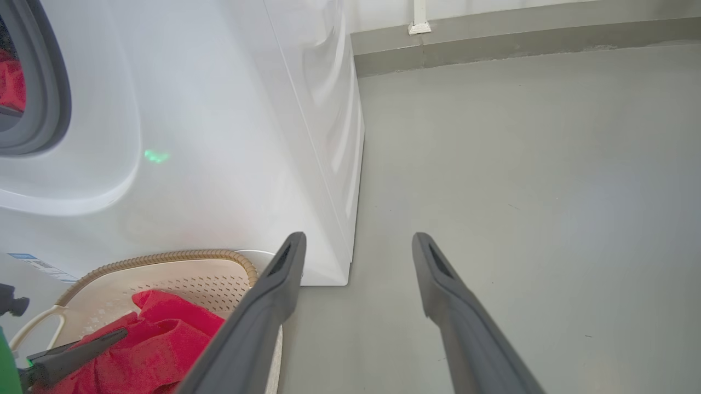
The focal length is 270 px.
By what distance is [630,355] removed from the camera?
265 mm

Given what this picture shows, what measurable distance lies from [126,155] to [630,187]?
2.129 feet

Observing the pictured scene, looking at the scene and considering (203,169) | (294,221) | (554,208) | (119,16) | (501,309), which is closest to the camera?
(119,16)

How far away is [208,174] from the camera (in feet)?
0.74

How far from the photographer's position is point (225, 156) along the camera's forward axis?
20.9 cm

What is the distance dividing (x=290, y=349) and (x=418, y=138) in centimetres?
46.0

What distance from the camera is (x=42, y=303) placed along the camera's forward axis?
49.7 centimetres

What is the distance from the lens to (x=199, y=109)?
0.592 ft

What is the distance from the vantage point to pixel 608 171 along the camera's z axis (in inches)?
16.65

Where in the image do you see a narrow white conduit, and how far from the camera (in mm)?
(420, 13), 773 mm

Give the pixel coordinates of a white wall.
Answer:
(520,2)

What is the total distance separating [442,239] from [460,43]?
616 millimetres

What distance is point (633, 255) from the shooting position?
12.99 inches

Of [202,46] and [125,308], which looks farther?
[125,308]

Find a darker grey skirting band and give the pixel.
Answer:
[520,40]

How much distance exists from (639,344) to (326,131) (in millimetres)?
407

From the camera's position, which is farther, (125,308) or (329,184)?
(125,308)

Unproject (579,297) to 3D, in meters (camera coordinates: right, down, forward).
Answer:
(0.278, 0.117, 0.314)

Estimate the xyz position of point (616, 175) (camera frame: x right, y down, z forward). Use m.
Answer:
(0.430, -0.038, 0.414)

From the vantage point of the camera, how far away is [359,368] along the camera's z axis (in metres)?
0.32
